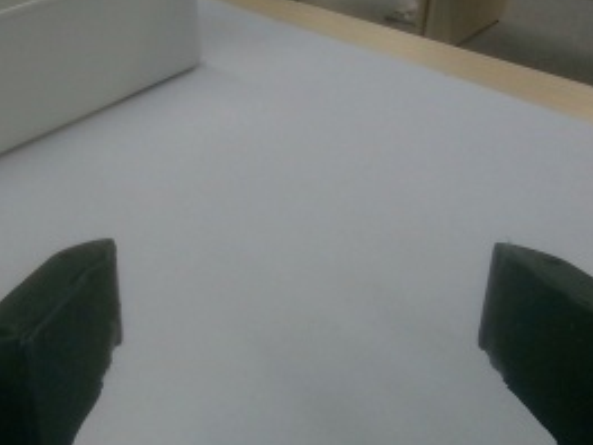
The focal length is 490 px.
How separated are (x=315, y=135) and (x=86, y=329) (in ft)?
0.963

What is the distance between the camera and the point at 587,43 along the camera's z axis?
6.572ft

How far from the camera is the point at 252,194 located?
0.309m

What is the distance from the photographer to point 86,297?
7.8cm

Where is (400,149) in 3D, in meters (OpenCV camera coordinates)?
(0.070, -0.049, 0.341)

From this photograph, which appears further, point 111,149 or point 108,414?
point 111,149

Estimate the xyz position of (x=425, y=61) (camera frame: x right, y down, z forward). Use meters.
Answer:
(0.124, -0.155, 0.487)

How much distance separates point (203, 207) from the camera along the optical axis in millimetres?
301

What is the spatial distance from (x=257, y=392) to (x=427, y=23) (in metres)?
1.833

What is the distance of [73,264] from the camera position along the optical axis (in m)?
0.081

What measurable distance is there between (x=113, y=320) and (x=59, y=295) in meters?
0.018

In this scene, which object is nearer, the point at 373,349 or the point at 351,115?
the point at 373,349

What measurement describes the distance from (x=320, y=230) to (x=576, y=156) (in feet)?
0.596

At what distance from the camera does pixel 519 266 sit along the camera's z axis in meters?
0.087

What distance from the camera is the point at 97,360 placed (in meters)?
0.082

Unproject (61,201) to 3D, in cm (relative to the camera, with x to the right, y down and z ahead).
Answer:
(-15.3, -1.4, 30.7)

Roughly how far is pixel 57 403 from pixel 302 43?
45.2 centimetres

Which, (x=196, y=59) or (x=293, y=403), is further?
(x=196, y=59)

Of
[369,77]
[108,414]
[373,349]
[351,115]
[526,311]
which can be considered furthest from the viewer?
[369,77]

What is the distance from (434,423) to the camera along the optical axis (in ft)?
0.662

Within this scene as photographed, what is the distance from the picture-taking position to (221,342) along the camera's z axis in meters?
0.230

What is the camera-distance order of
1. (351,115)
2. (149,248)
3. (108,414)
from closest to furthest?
(108,414), (149,248), (351,115)

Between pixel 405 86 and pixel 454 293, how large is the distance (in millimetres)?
215
